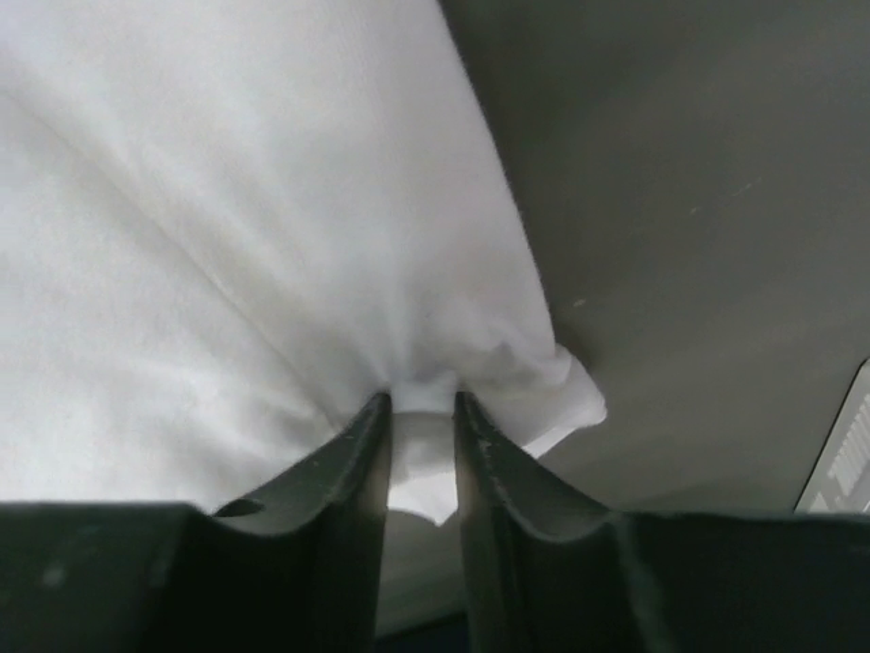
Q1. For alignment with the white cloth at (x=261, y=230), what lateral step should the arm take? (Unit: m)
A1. left 0.033

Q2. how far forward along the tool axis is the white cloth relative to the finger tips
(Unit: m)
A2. 0.008

